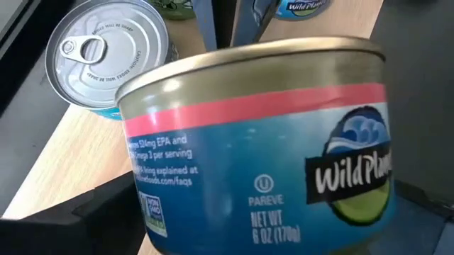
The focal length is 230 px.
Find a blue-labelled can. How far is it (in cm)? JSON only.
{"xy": [262, 170], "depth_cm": 5.2}
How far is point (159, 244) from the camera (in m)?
0.07
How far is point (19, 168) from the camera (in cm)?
21.9
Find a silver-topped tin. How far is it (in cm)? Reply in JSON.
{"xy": [106, 57], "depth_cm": 15.4}
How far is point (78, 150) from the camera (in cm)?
17.5
